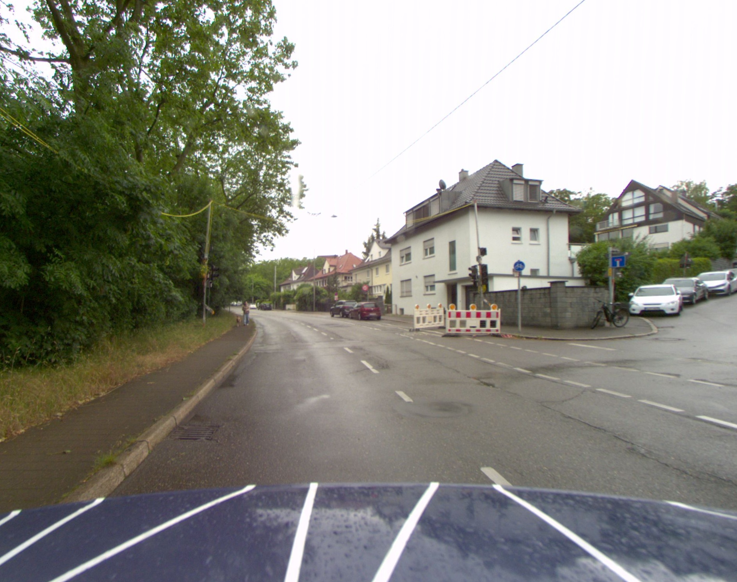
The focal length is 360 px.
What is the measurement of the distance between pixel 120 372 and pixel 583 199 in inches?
3393

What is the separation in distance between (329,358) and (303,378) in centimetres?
263

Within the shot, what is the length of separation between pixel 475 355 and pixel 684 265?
26985 millimetres

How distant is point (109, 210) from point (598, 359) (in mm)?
11291

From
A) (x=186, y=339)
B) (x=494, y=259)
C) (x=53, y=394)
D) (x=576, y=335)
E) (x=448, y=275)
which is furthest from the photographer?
(x=448, y=275)

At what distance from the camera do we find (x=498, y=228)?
2610 centimetres

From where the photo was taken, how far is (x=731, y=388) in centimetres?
699

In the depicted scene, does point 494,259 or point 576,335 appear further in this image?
point 494,259

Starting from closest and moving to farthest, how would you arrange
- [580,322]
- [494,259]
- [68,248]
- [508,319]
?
[68,248]
[580,322]
[508,319]
[494,259]

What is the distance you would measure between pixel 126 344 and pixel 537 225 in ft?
86.8

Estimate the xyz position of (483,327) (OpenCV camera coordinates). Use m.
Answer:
(5.10, 1.72, 17.37)

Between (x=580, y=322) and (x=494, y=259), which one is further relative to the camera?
(x=494, y=259)

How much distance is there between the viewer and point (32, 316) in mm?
5924

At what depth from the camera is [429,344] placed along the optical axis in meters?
13.2

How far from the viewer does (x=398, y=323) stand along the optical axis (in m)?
24.7

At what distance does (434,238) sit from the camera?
29735mm

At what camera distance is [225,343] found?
1272cm

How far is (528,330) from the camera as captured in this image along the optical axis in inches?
646

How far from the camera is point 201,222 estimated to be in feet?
55.6

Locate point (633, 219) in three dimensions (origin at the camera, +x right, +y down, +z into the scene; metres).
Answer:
(37.50, -10.18, 58.78)

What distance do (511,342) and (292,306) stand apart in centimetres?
6060

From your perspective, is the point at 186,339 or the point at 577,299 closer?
the point at 186,339

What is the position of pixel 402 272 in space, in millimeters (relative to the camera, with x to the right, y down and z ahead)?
(2935, -1733, 34920)
